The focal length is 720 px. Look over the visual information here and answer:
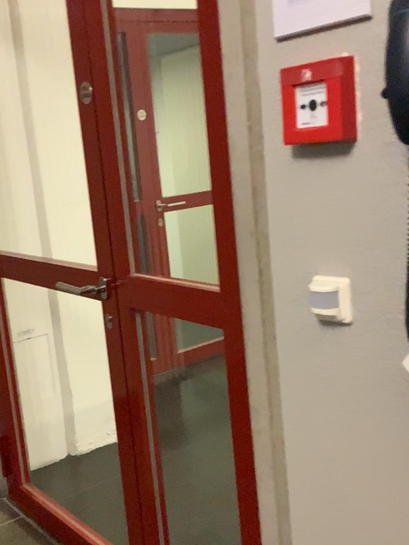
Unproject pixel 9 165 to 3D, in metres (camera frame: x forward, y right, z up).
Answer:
(3.10, -0.85, 0.47)

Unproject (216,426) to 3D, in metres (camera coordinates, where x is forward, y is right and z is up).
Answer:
(3.65, 0.06, -0.78)

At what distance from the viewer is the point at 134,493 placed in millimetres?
2176

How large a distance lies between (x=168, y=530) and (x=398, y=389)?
5.59ft

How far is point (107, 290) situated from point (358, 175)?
976 mm

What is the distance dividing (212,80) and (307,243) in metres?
0.42

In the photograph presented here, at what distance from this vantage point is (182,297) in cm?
181

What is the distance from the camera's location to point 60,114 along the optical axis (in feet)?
10.5

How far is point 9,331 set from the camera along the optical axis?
3126 mm

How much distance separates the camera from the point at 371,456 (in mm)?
1319

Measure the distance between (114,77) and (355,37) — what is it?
894mm

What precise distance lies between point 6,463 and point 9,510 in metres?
0.20

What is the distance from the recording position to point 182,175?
452cm

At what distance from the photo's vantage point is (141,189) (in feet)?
6.55

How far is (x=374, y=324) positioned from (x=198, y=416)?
2625mm

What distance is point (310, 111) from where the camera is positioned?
1.25 meters

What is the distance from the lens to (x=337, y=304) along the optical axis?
1.29 meters

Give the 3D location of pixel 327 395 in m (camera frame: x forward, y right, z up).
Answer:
(1.38, 0.23, -0.23)
